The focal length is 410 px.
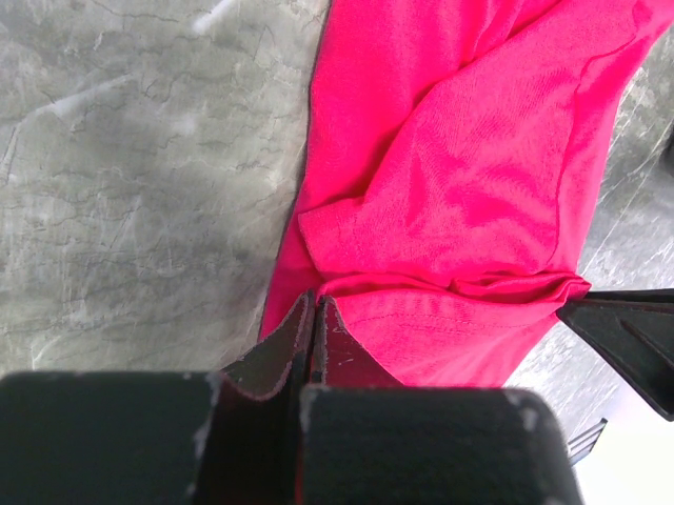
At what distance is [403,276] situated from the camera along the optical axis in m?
0.185

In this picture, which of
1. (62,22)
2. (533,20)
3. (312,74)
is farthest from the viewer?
(533,20)

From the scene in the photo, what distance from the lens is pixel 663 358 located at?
22.4 cm

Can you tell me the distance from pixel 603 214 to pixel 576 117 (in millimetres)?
154

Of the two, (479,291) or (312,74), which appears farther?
(479,291)

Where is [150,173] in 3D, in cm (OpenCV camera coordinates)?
(-5.6, -2.5, 12.4)

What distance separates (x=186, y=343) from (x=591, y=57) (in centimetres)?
24.2

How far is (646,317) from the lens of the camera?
230 mm

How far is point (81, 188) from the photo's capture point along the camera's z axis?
0.378ft

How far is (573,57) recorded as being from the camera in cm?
20.7

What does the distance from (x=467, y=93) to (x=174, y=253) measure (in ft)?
0.438

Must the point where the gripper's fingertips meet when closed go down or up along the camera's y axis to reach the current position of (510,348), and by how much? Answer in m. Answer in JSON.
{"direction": "down", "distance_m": 0.043}

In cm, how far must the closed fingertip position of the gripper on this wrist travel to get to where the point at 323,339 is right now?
4.9

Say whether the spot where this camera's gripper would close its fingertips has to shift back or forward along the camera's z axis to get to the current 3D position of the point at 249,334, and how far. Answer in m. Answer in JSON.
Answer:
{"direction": "forward", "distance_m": 0.023}

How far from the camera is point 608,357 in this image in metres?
0.245

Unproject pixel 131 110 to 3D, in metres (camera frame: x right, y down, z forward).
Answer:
(-0.057, -0.040, 0.115)

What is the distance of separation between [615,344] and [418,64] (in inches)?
7.98

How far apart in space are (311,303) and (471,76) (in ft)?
0.383

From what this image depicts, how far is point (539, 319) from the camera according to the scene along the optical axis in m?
0.245

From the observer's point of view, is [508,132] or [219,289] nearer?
[219,289]

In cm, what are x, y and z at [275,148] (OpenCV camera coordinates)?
(-2.1, -3.7, 14.5)

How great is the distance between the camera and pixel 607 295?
0.259m

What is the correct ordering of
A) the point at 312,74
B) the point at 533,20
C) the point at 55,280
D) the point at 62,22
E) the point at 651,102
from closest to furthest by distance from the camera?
the point at 62,22 → the point at 55,280 → the point at 312,74 → the point at 533,20 → the point at 651,102

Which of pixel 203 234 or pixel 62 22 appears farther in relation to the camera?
pixel 203 234

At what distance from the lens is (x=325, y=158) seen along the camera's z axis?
0.503 feet

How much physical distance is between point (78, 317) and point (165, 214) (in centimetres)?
4.2

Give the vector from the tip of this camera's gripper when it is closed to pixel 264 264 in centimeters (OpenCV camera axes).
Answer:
(-2.2, -1.4, 1.3)
